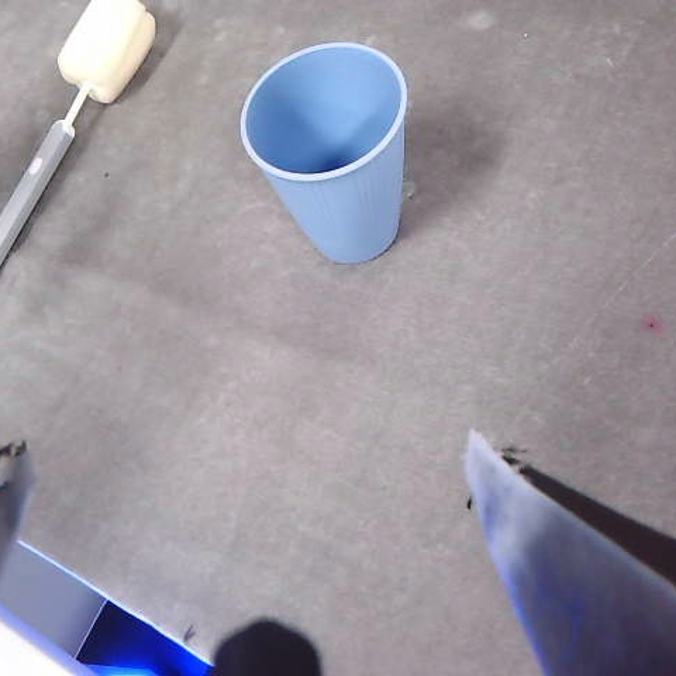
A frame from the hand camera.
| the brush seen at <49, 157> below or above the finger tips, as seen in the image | above |
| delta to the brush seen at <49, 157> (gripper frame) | left by 16.0 centimetres; up by 2.3 centimetres; forward by 39.9 centimetres |
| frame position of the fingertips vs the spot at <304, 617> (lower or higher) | higher |
